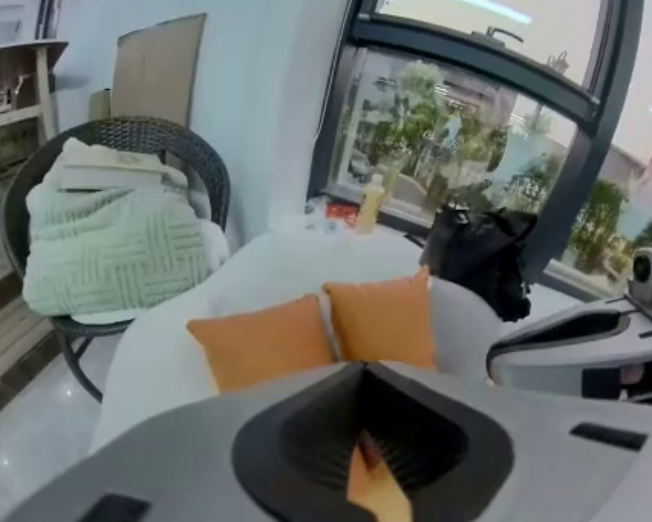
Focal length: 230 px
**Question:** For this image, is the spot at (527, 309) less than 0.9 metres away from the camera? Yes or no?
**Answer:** yes

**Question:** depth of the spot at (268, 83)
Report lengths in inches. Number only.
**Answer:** 20

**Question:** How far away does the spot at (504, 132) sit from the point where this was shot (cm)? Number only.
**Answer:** 60

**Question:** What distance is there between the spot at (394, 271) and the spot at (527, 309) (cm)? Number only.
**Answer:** 38

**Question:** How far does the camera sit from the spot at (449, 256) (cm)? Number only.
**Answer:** 55

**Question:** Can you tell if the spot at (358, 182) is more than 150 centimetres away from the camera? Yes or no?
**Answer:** no

